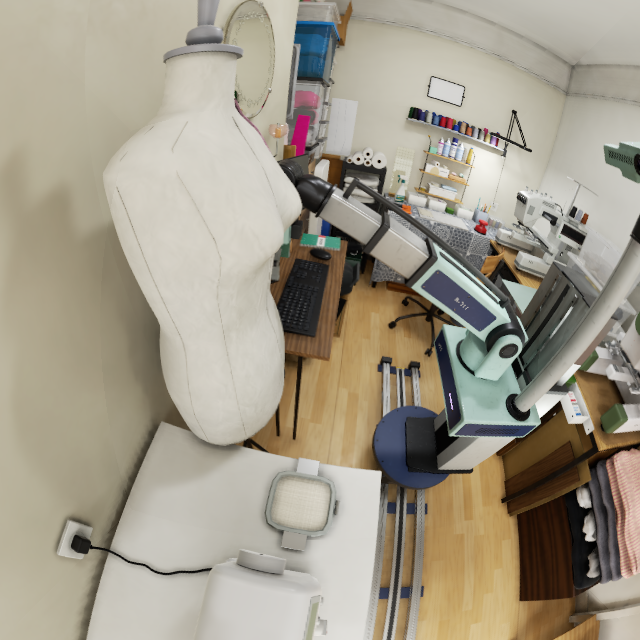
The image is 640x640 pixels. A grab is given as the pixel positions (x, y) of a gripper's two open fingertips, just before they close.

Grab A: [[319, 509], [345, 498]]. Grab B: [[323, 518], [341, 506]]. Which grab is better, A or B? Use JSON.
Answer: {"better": "A", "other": "off_balance"}

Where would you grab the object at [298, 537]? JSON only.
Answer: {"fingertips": [[322, 509], [343, 514]]}

